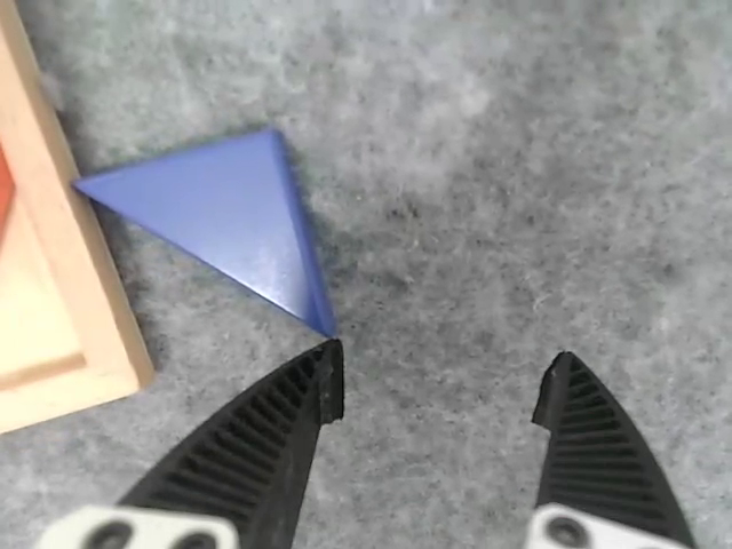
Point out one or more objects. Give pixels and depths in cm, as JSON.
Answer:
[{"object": "dark blue triangle", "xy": [222, 212], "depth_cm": 11.9}]

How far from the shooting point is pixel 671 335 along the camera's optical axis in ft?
0.438

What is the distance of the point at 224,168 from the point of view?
118 mm

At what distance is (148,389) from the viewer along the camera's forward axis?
5.24 inches

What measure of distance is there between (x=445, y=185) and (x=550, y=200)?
2.6 cm

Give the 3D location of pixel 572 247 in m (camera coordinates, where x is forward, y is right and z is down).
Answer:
(0.129, 0.052, -0.005)

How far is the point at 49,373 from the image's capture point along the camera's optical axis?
127mm

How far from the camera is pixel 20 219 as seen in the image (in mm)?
125

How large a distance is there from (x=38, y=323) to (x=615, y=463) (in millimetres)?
130

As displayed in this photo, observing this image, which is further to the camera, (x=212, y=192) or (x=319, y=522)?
(x=319, y=522)

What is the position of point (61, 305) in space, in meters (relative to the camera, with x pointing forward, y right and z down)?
(0.128, -0.073, 0.009)

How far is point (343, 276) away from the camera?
0.423ft

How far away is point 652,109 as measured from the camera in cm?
12.4

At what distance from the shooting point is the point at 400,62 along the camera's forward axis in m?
0.121

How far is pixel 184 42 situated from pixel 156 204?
38mm

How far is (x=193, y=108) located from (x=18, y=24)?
0.043 metres
